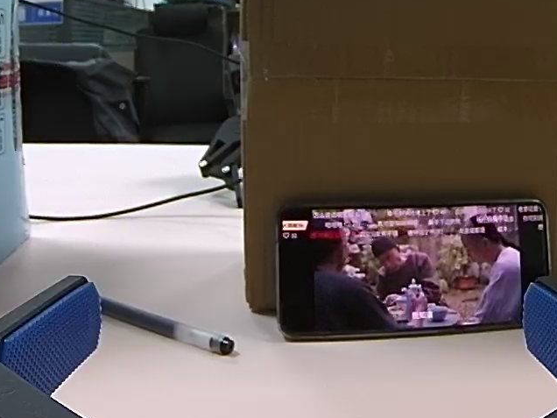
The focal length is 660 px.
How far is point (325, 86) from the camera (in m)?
0.374
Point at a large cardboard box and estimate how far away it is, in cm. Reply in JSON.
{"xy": [461, 26], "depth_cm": 37.5}
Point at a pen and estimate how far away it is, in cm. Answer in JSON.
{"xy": [130, 315], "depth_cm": 36.8}
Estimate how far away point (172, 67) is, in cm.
283.5
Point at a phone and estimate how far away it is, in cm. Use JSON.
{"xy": [447, 267], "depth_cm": 36.9}
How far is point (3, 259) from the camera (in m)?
0.457
